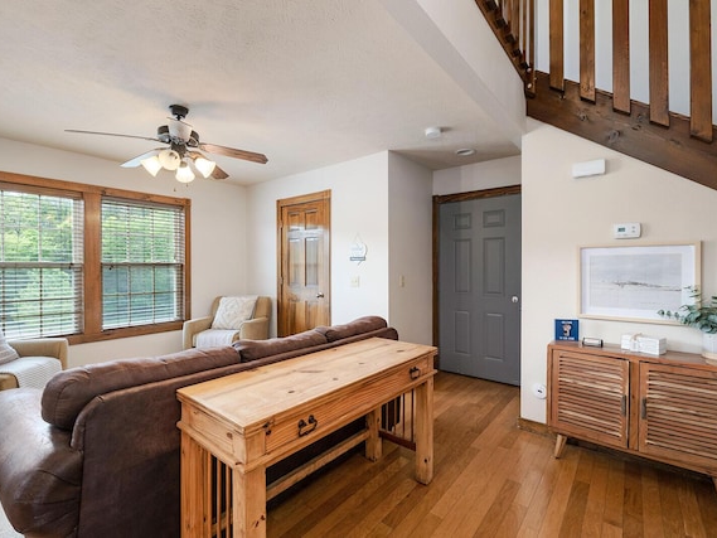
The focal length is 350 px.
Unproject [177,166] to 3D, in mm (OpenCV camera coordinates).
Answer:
(-1293, -726, 2423)

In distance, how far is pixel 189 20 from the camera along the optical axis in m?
1.62

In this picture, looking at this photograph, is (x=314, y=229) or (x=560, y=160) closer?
(x=560, y=160)

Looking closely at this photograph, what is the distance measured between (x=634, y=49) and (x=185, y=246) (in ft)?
16.4

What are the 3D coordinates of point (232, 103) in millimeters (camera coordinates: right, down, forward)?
(-904, -1180, 2451)

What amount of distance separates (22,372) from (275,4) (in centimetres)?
303

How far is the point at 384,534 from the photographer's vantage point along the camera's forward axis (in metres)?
1.69

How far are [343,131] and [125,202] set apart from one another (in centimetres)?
273

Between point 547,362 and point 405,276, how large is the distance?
160 centimetres

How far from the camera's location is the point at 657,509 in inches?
75.1

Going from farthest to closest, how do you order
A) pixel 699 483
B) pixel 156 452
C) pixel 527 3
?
pixel 527 3 > pixel 699 483 > pixel 156 452

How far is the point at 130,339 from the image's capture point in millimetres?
3894

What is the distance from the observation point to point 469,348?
403 cm

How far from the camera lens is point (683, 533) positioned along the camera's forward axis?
5.72ft

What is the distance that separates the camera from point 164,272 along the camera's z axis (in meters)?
4.24

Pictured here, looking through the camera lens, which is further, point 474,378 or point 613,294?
point 474,378

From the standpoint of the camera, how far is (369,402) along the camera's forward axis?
5.48 ft

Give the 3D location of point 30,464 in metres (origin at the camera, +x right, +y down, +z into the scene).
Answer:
(-1.12, 0.66, 1.14)

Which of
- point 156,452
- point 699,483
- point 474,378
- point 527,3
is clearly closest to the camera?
point 156,452

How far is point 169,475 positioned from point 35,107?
2.79 metres

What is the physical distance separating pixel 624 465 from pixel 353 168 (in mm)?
3312

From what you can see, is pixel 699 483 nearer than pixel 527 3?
Yes

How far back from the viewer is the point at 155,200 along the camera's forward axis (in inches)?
161
